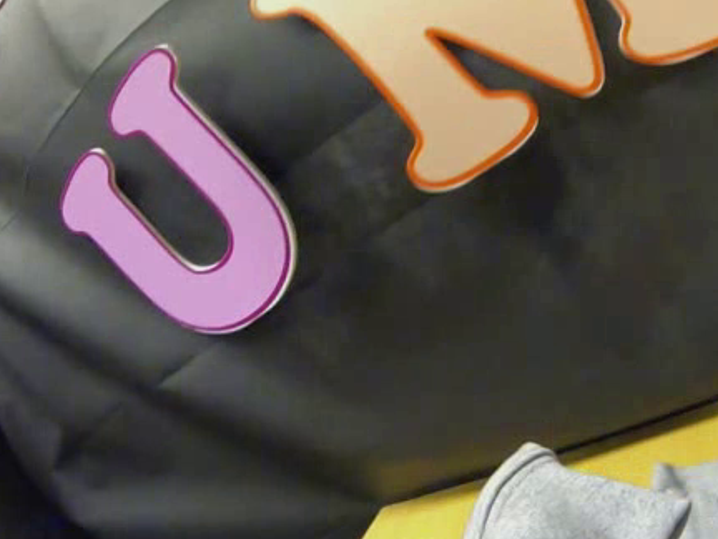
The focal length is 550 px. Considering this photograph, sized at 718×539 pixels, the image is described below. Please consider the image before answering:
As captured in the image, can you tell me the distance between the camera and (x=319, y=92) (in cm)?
46.3

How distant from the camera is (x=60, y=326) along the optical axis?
0.655 metres

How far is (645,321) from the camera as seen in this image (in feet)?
1.308

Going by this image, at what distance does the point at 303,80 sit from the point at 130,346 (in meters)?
0.406

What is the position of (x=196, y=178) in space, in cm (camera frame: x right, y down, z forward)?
(-16.8, -11.1, 52.9)

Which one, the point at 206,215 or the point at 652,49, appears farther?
the point at 206,215

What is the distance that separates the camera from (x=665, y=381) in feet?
1.315

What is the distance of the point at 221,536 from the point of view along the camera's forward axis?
623 mm

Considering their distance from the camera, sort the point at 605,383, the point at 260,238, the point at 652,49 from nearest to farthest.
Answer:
the point at 652,49 < the point at 605,383 < the point at 260,238

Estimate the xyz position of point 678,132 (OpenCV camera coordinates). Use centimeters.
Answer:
(23.5, -13.8, 35.3)

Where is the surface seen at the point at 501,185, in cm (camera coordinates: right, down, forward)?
(11.3, -8.2, 42.7)

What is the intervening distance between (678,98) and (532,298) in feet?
0.760

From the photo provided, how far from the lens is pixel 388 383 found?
1.718 ft

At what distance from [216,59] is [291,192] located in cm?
17.8

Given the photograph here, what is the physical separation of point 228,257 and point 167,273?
0.294 feet

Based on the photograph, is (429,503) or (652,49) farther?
(429,503)

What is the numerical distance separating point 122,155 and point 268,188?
0.653 feet

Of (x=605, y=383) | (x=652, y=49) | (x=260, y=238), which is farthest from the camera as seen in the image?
(x=260, y=238)

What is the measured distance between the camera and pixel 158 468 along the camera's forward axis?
644 millimetres

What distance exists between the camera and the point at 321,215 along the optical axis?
1.640 feet

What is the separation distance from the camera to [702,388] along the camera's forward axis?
1.265 ft

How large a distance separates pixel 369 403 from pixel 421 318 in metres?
0.125

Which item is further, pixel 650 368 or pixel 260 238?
pixel 260 238
